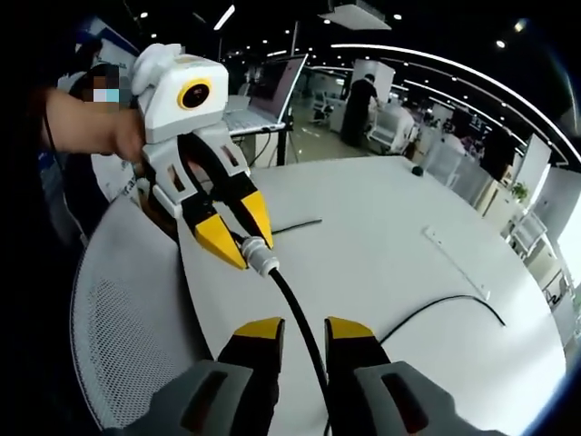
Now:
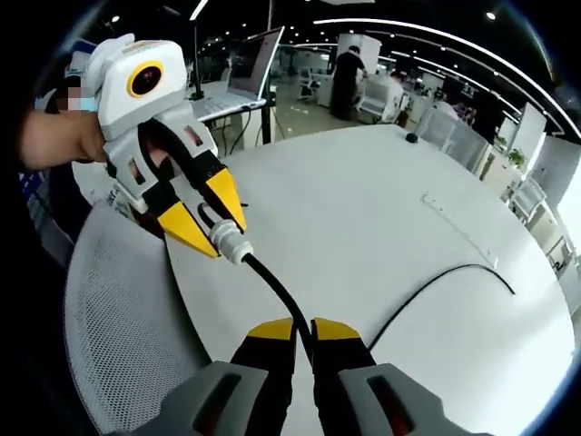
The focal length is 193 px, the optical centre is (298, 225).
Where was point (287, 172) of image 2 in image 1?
[298, 195]
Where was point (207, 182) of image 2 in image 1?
[242, 200]
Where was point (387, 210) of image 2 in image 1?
[388, 239]
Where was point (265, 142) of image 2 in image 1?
[279, 163]
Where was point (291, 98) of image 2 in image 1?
[304, 120]
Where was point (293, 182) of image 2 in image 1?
[304, 205]
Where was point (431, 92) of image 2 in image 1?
[440, 123]
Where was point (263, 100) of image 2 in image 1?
[283, 123]
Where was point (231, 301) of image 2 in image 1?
[238, 308]
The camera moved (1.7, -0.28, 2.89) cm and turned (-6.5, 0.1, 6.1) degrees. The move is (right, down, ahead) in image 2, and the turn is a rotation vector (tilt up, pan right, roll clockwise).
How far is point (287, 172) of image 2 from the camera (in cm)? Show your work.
In image 1: (298, 195)
Lens distortion: small
With the camera's turn undone = (298, 195) rotated by (6.5, -0.1, -6.1) degrees = (293, 172)
Disparity in x = 293 - 287 = 6 px, too small to triangulate
Depth ≈ 46.5 cm
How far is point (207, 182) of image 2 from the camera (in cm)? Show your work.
In image 1: (242, 200)
Lens distortion: too large to triangulate
Depth ≈ 12.1 cm
